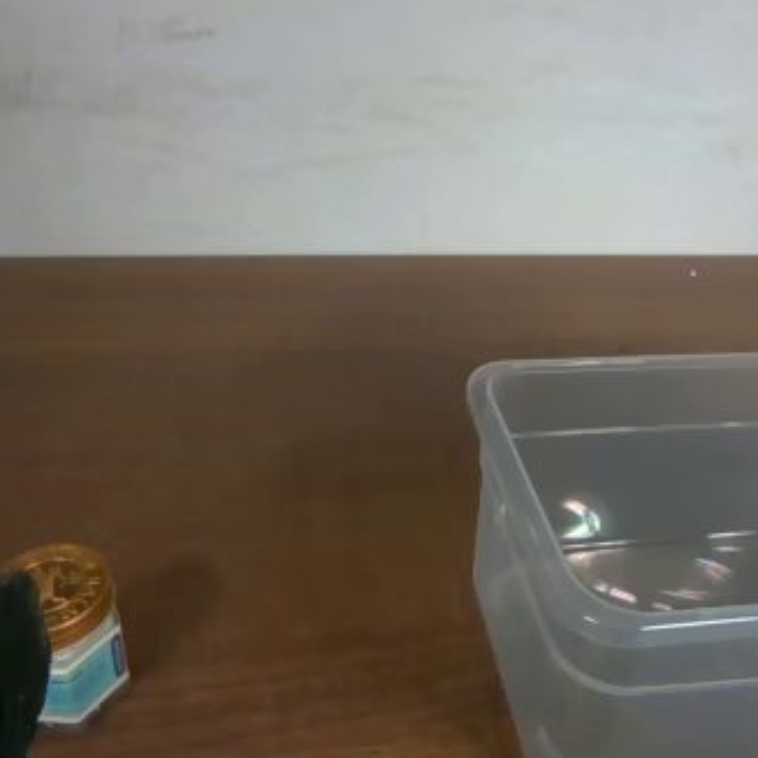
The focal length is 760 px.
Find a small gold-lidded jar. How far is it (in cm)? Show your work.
Pixel: (68, 571)
Edge pixels: (53, 546), (91, 714)
Size in pixels = sqrt((91 - 53)**2 + (714 - 546)**2) = 172 px
Real size ~ 6.0 cm
Depth = focal length * real size / size in pixels = 760 * 6.0 / 172 = 26.5 cm
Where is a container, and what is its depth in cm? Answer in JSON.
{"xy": [689, 471], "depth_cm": 33.2}
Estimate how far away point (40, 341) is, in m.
0.475
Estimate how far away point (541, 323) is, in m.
0.549
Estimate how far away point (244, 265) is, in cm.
59.9
